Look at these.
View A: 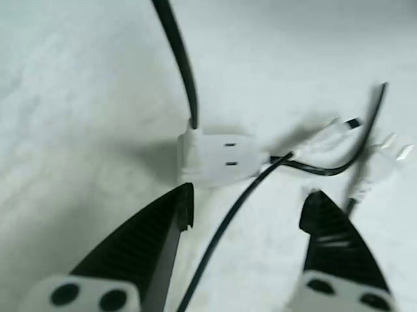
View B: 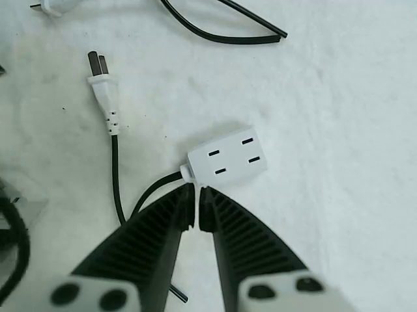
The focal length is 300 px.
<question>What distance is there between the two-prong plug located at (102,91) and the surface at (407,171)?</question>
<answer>8 in</answer>
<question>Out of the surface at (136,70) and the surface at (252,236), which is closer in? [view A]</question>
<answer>the surface at (252,236)</answer>
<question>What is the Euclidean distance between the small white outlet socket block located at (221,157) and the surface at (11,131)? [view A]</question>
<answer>6 in</answer>
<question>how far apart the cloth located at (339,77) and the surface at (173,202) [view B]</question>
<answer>6 in</answer>
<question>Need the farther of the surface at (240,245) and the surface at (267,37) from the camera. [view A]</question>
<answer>the surface at (267,37)</answer>
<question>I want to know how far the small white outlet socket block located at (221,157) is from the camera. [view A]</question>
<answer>7 in</answer>
